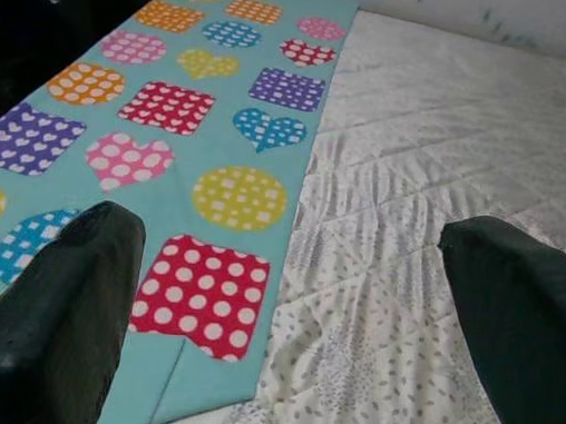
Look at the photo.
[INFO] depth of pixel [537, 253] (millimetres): 78
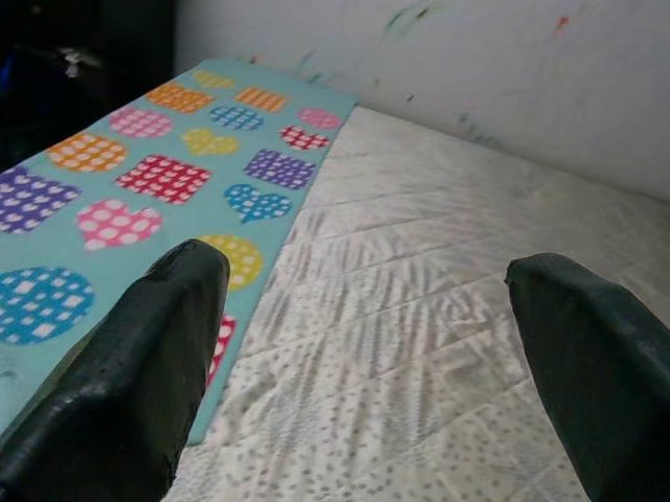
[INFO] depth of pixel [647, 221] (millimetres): 1215
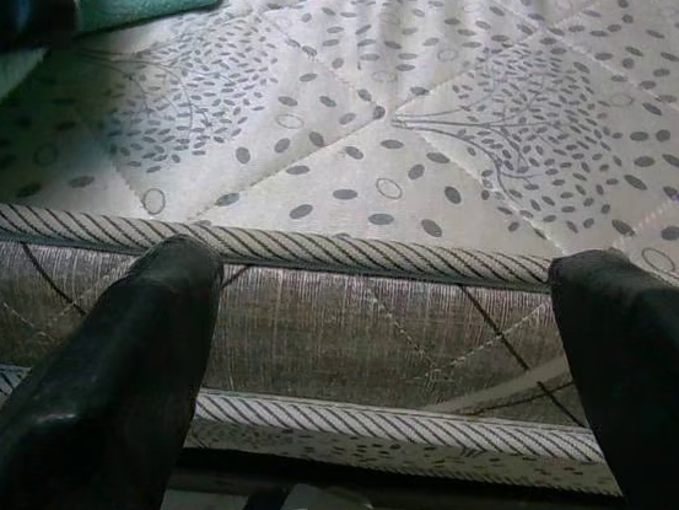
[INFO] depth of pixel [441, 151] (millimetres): 183
